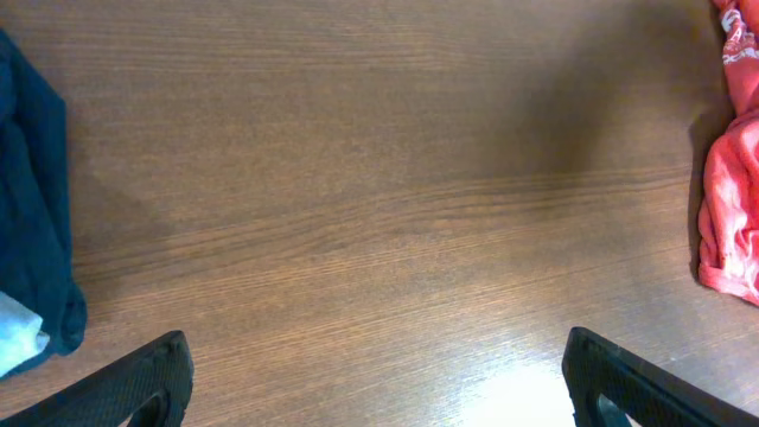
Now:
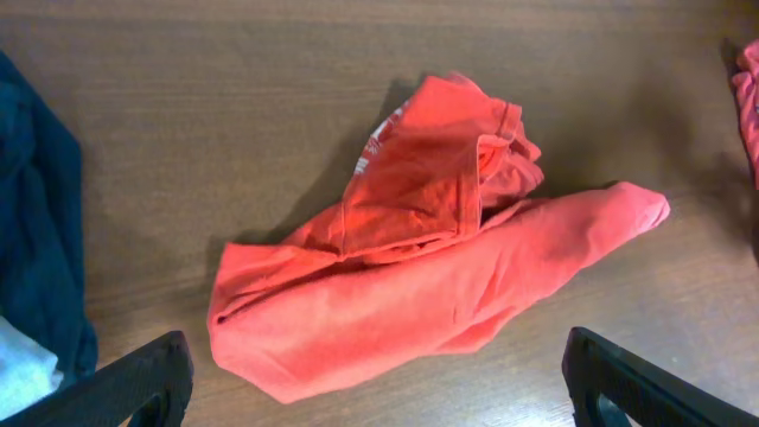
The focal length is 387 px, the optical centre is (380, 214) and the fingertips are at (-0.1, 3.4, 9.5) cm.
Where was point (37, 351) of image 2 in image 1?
[20, 312]
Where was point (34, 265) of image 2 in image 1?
[18, 227]
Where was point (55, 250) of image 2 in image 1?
[39, 212]
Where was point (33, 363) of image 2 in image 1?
[16, 324]
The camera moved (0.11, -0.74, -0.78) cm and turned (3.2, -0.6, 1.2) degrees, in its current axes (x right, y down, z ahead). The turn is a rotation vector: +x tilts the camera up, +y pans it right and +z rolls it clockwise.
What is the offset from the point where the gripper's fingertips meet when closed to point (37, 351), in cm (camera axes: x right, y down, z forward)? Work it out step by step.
In image 1: (20, 312)
Lens distortion: small
Corrected for the turn = (20, 312) rotated by (-3.2, 0.6, -1.2) degrees = (24, 342)
Shift in x = 24 − 37 = -13 px
Pixels from centre = 24 − 380 = -356 px
Depth = (focal length × move right − pixels from centre × move ahead) ÷ shift = (387 × 0.11 − (-356) × (-0.78)) ÷ (-13) = (42.57 − 277.68) ÷ (-13) = -235.11 ÷ (-13) = 18.1 cm
Right of the camera ≈ -16.3 cm
Down from the camera ≈ 6.5 cm
From the fingertips = (right, down, depth) − fingertips = (-16.3, 6.5, 18.1) − (-0.1, 3.4, 9.5) = (-16.2, 3.1, 8.6) cm
Between the fingers? no
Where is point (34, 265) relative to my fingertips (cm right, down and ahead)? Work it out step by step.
In image 1: (18, 227)
Lens distortion: small
Corrected for the turn = (18, 227) rotated by (-3.2, 0.6, -1.2) degrees = (25, 256)
Shift in x = 25 − 34 = -9 px, too small to triangulate
Estimated depth ≈ 23.5 cm
Right of the camera ≈ -21.3 cm
Down from the camera ≈ 3.1 cm
From the fingertips = (right, down, depth) − fingertips = (-21.3, 3.1, 23.5) − (-0.1, 3.4, 9.5) = (-21.2, -0.3, 14.0) cm
Between the fingers? no
